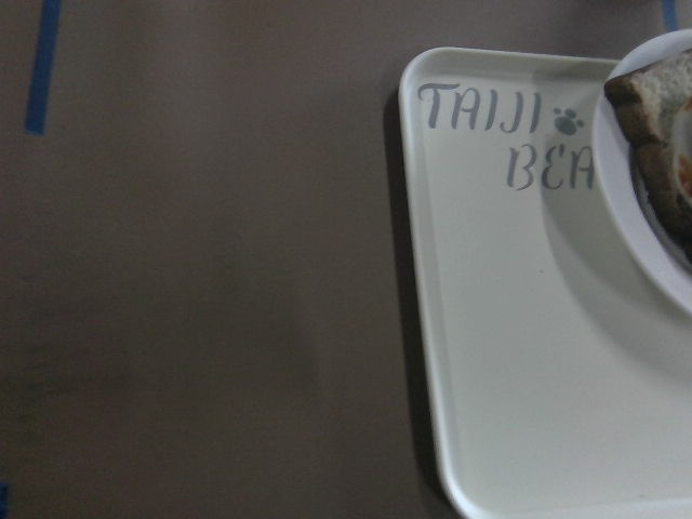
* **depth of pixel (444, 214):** 28.0 cm
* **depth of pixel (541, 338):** 26.7 cm
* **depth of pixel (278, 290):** 25.6 cm
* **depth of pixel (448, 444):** 23.7 cm
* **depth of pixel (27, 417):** 22.6 cm
